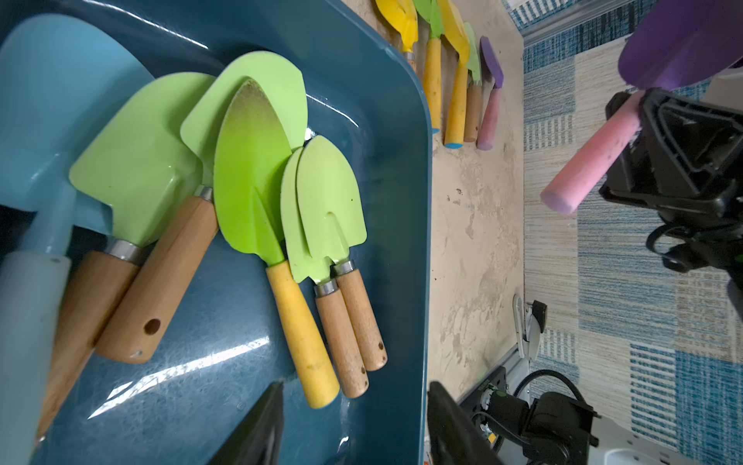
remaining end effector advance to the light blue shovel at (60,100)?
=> 5.1 centimeters
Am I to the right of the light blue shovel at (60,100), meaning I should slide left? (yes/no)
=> yes
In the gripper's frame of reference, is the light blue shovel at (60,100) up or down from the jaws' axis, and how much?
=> up by 8.3 centimeters
